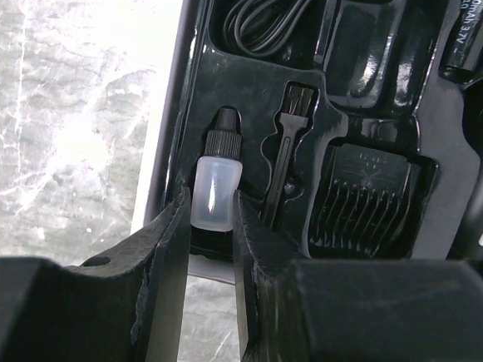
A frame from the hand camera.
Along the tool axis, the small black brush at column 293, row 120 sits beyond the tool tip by 1.1 inches.
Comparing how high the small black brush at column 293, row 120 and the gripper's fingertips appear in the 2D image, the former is higher.
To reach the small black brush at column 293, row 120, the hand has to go right.
